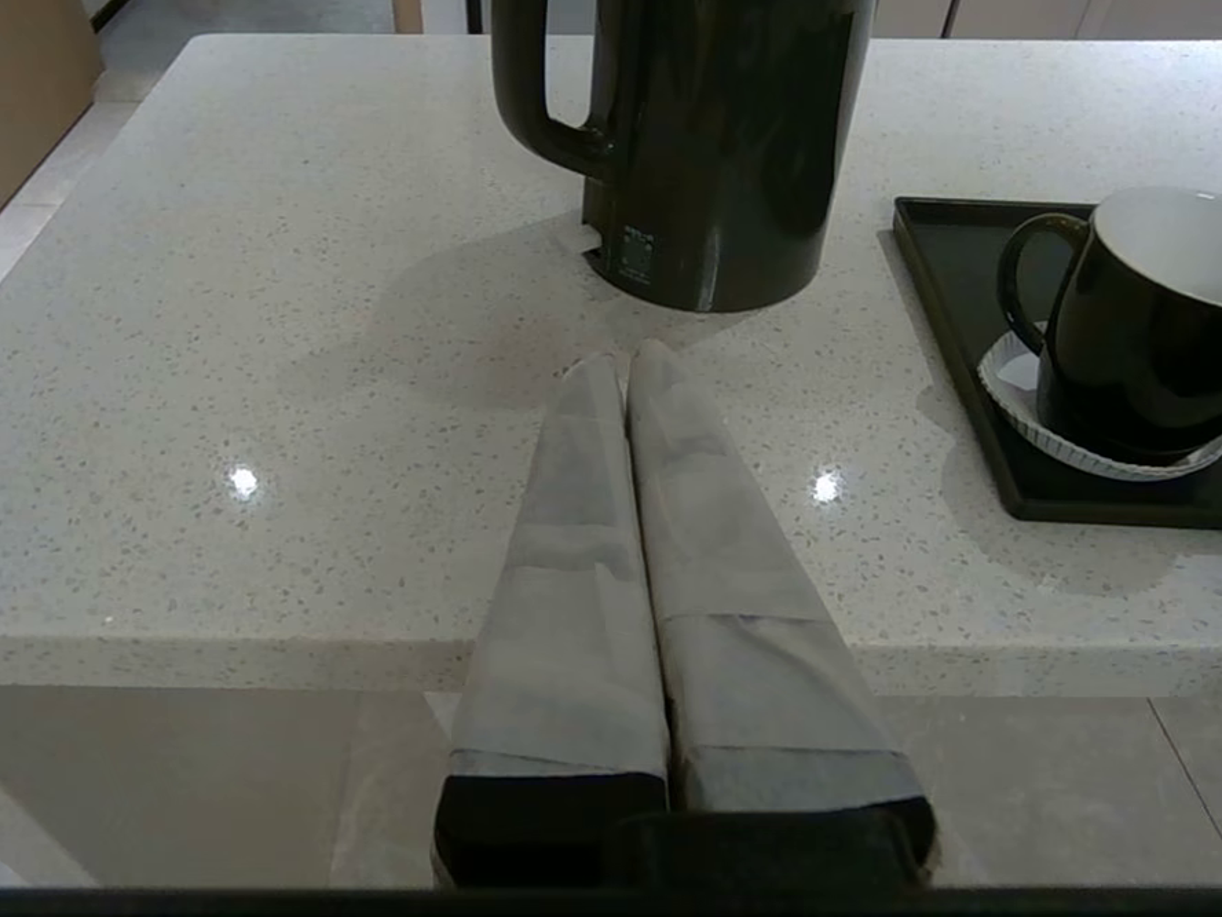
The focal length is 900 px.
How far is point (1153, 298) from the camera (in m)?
0.33
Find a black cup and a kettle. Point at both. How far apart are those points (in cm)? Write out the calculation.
Black cup: at (1208, 340), depth ≈ 32.6 cm
Kettle: at (732, 3), depth ≈ 38.2 cm
Offset in the image plane ≈ 22.2 cm
Depth offset = 38.2 − 32.6 = 5.6 cm
Distance = √(offset in the image plane² + depth offset²) = √(22.2² + 5.6²) = 22.9 cm
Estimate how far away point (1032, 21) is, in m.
1.93
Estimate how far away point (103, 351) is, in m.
0.46
